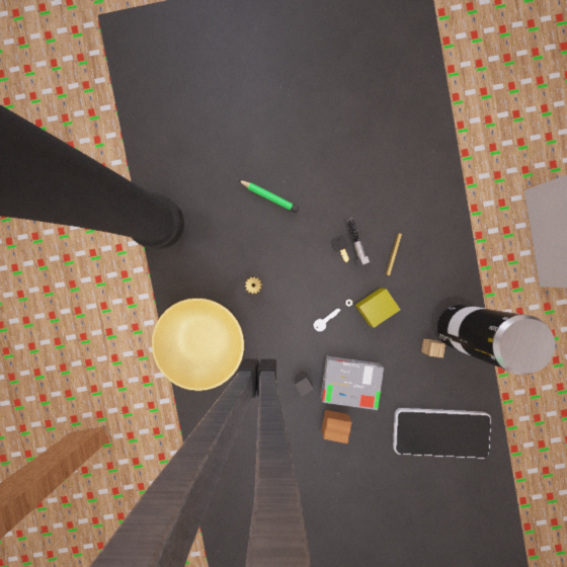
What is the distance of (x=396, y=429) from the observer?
0.38 m

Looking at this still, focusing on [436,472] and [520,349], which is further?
[436,472]

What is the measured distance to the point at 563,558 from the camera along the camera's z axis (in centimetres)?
133.3

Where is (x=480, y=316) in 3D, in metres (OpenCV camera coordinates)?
(0.271, 0.045, 0.307)

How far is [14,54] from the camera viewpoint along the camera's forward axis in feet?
4.26

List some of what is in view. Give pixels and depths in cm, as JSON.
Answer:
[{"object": "block", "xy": [378, 307], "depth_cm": 35.7}, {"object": "cube", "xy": [304, 384], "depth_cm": 36.2}, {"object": "bolt", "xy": [357, 243], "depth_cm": 36.2}, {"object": "gear", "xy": [251, 285], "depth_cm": 36.7}, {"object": "bowl", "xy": [197, 344], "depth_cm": 38.1}, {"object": "key", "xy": [322, 322], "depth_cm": 37.8}]

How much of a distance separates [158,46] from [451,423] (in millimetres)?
799

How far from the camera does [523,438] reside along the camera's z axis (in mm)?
1318

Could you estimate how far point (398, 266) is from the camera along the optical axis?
378mm

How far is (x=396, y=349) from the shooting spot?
15.00 inches

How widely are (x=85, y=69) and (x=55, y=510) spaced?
2.64m

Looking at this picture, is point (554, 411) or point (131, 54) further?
point (554, 411)

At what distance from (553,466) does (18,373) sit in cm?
322.9

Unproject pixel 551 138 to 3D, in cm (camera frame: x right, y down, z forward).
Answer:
(152.4, -82.7, 127.3)

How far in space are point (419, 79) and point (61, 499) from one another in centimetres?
249.1

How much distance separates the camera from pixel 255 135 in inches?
14.76

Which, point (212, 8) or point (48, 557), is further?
point (48, 557)

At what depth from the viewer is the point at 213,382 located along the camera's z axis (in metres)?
0.36
